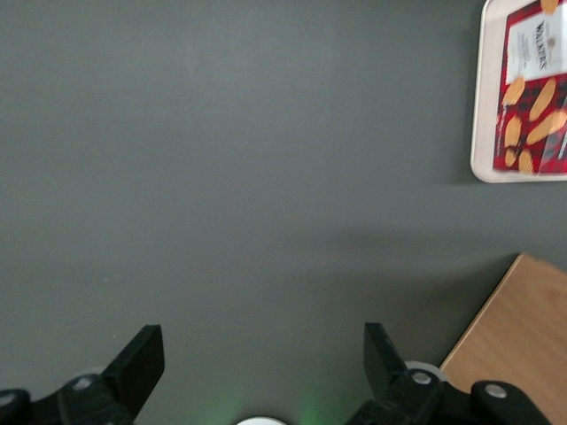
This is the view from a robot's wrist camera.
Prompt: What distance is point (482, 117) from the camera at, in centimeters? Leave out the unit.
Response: 50.0

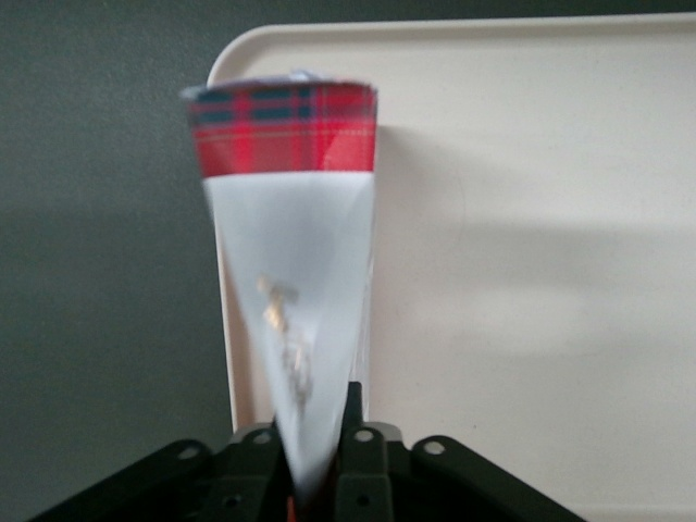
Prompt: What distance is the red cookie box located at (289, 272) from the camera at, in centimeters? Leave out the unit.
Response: 12.3

